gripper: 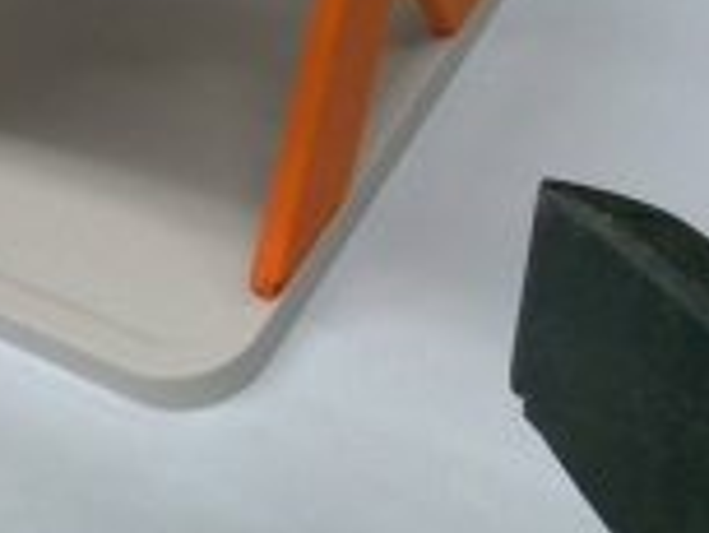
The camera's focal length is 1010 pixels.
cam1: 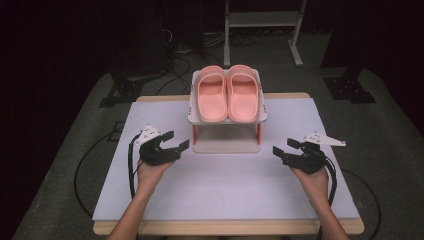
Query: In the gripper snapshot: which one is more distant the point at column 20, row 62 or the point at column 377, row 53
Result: point at column 20, row 62
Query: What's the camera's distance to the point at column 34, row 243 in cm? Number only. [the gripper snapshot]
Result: 25.2
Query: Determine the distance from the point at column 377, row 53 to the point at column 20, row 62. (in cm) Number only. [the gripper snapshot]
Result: 13.1
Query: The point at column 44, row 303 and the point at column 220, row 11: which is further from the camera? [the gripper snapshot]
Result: point at column 220, row 11
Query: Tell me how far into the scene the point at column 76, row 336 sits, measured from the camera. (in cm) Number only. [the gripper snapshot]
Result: 23.0
